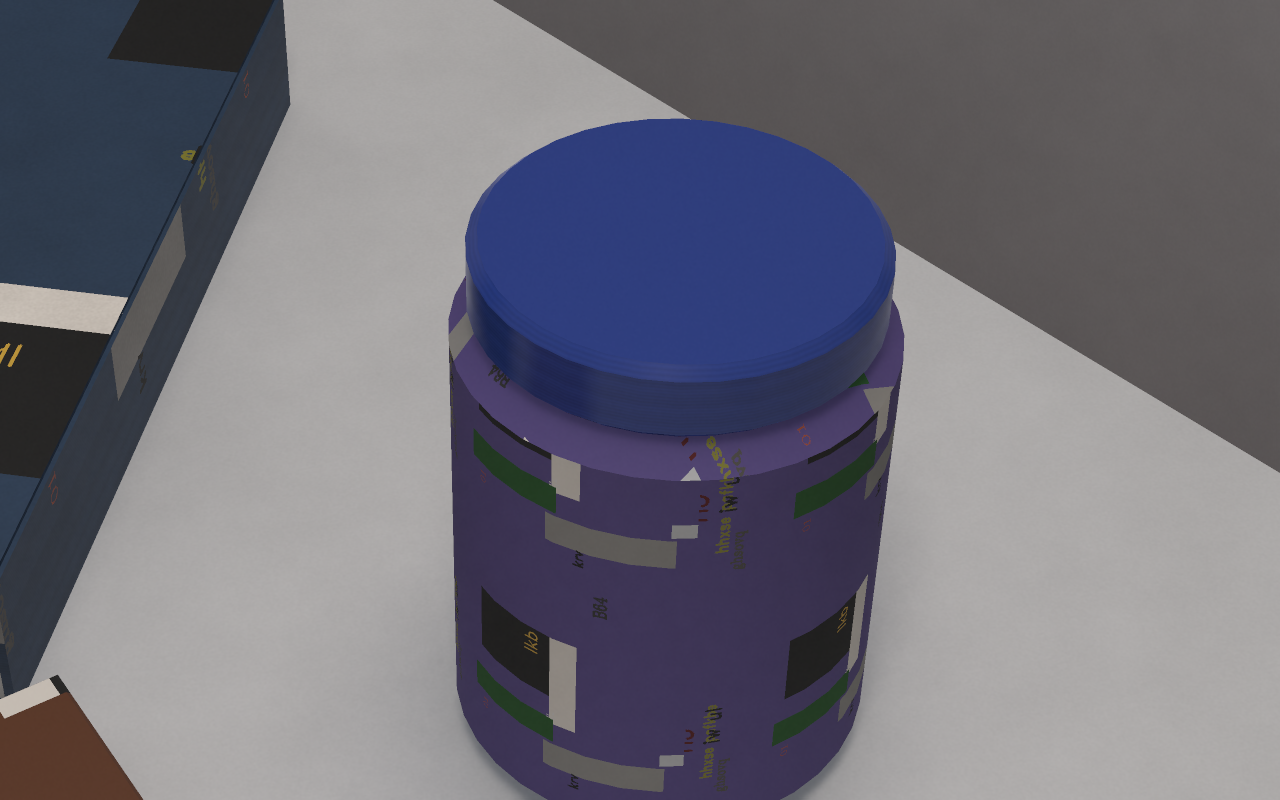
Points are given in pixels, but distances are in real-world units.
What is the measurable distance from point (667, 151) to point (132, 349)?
148mm

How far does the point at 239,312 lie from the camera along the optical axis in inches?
22.97

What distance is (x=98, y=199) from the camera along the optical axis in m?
0.558

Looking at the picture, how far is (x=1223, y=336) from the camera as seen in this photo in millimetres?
785

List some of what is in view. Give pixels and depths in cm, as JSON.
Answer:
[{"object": "jar", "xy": [669, 461], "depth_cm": 40.9}]

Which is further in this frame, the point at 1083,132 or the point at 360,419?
the point at 1083,132

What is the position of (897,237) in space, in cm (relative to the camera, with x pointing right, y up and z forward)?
(8.8, 5.6, 87.6)

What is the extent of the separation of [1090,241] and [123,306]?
0.376 m

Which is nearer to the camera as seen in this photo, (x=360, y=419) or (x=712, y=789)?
(x=712, y=789)

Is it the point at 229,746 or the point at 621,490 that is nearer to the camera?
the point at 621,490

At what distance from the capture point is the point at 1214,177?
29.87 inches

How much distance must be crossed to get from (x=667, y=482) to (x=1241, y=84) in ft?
1.253

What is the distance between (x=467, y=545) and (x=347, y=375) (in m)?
0.126

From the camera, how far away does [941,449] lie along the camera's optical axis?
21.84 inches

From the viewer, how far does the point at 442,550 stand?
1.726 feet

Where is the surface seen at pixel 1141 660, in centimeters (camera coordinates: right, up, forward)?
(10.0, -5.2, 50.8)

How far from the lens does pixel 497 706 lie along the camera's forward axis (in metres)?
0.464

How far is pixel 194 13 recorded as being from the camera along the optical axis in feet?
2.021
